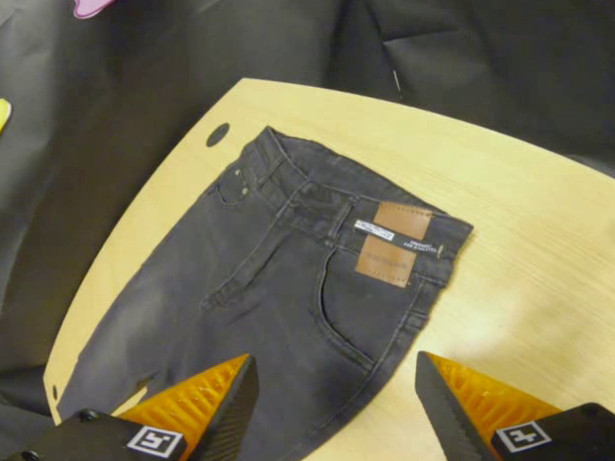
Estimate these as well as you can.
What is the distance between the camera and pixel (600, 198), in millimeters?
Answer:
Approximately 151 mm
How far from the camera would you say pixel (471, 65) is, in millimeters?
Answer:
Approximately 592 mm
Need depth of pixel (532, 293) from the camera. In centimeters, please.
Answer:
Approximately 15.9 cm
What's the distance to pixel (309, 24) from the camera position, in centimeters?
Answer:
Approximately 56.0 cm
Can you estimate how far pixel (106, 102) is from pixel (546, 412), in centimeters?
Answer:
Approximately 69.9 cm
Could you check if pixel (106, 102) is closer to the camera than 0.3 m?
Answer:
No
